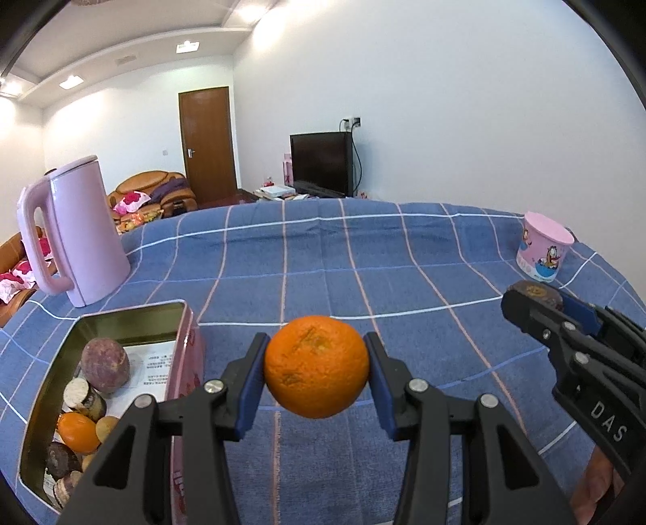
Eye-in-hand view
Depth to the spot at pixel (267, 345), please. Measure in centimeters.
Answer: 10.3 cm
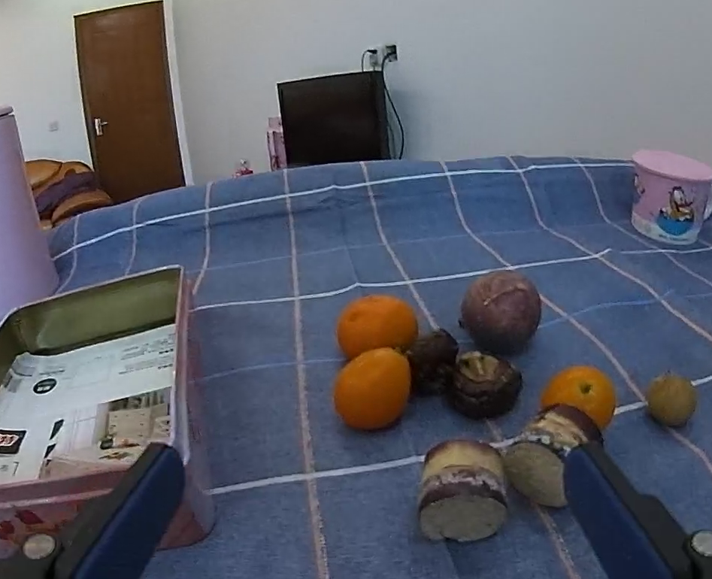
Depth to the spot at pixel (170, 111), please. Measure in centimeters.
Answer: 388.5 cm
